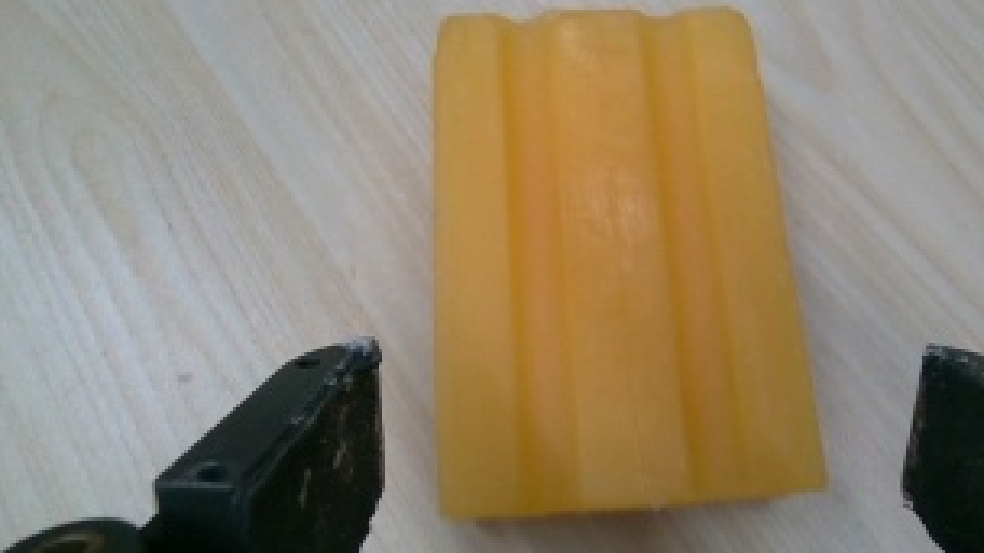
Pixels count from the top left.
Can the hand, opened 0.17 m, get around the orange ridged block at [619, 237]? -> Yes
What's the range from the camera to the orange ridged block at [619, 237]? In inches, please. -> 5.5
